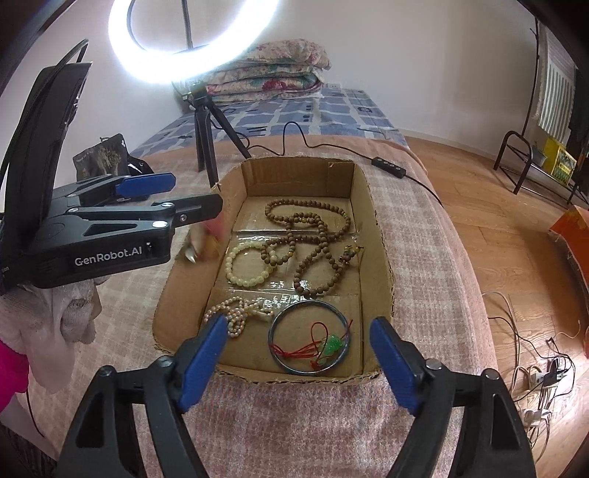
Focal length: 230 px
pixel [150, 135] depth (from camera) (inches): 31
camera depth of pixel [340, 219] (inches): 11
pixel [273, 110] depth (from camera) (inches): 30
